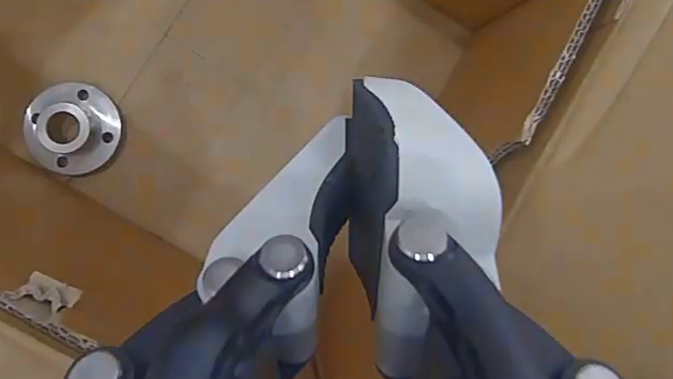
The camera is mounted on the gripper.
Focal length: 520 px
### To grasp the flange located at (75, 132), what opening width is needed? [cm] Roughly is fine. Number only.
6

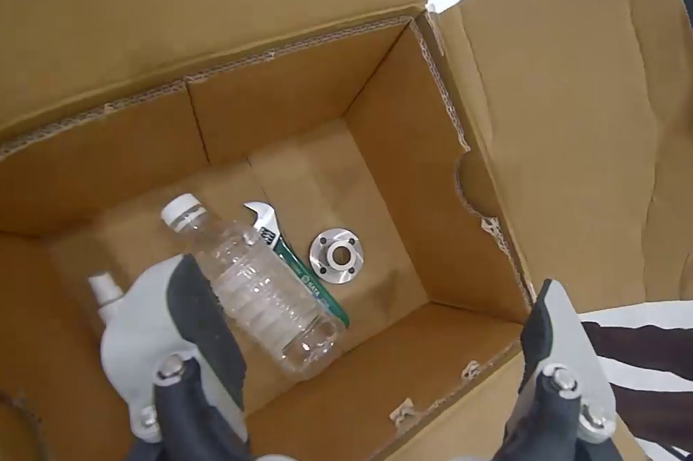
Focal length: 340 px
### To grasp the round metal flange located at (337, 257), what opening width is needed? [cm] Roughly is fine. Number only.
5

